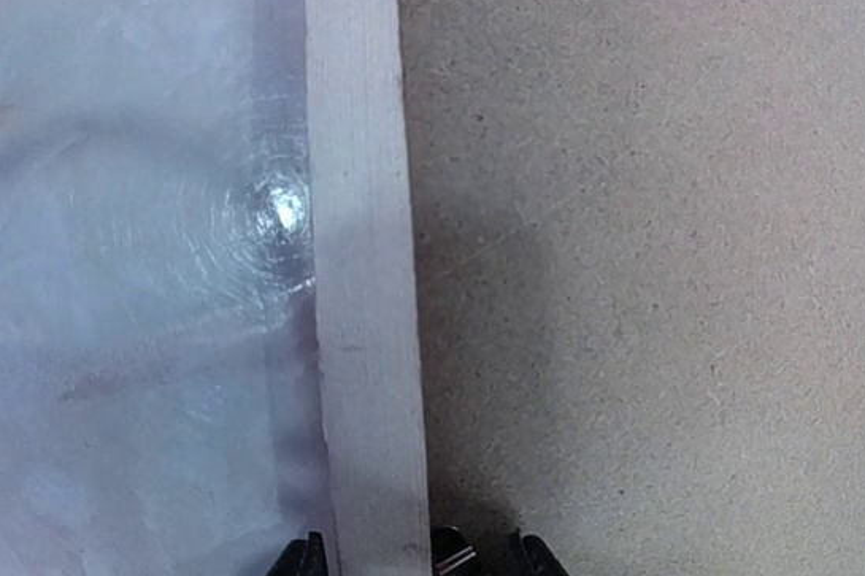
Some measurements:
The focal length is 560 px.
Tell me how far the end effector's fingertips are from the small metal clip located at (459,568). 9 mm.
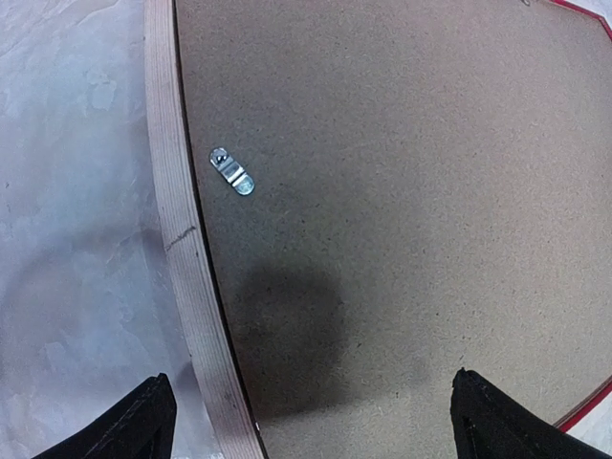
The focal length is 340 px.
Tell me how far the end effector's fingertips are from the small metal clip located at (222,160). 98 mm.
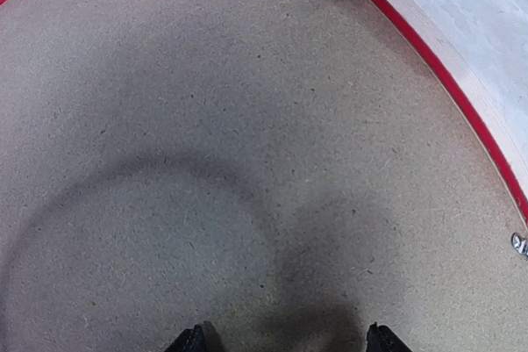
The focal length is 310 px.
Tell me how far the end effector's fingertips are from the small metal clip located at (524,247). 118 mm.
